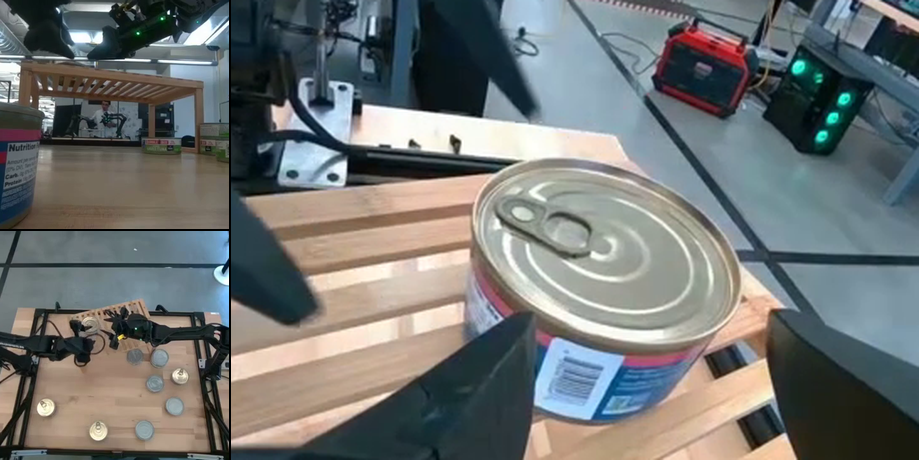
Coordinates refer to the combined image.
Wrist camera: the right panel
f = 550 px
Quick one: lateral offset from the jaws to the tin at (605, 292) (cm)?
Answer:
Left: 0.8 cm.
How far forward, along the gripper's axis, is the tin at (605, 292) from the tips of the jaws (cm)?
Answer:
4.0 cm.
